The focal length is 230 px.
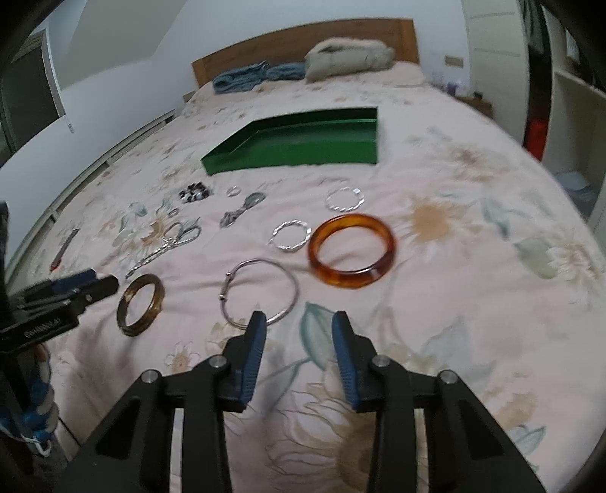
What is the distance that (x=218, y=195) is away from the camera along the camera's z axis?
0.32 metres

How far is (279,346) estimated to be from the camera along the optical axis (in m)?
0.15

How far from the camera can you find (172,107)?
1802 mm

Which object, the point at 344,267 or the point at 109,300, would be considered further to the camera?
the point at 109,300

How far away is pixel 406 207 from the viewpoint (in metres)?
0.21

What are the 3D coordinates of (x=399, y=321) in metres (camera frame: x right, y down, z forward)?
(0.068, 0.044, 0.143)

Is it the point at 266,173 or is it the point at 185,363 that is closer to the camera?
the point at 185,363

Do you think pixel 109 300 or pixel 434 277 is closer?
pixel 434 277

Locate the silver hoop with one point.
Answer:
(260, 291)

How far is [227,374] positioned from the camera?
73mm

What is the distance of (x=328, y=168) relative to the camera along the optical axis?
29.8cm

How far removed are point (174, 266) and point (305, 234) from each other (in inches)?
5.91

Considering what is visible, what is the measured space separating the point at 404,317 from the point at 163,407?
14.7cm

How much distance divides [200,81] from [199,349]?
232.6cm

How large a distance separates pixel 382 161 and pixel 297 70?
140.7 cm

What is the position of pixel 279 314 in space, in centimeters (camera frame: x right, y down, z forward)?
(-1.6, 4.4, 17.3)

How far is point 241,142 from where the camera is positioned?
46.8 cm

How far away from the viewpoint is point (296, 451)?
0.334 feet
